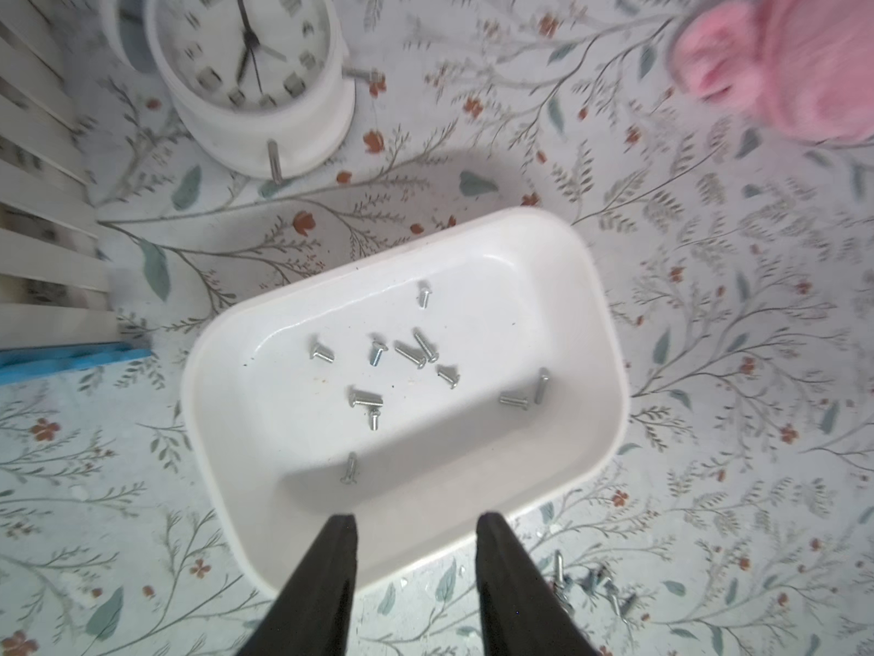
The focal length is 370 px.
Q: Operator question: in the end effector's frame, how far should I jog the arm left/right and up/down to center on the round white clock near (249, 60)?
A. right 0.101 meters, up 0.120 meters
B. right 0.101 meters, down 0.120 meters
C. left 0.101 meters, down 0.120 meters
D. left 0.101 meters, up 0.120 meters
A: D
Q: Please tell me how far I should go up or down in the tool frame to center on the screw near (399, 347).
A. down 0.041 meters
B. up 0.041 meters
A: A
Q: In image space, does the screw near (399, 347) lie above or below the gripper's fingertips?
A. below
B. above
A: B
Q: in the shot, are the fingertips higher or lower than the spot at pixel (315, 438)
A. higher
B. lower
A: B
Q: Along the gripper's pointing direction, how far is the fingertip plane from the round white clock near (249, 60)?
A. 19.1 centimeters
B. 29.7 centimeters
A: A
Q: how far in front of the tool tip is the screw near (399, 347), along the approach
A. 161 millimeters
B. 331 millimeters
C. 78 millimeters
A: A
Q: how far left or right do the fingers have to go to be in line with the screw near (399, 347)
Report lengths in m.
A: left 0.019 meters
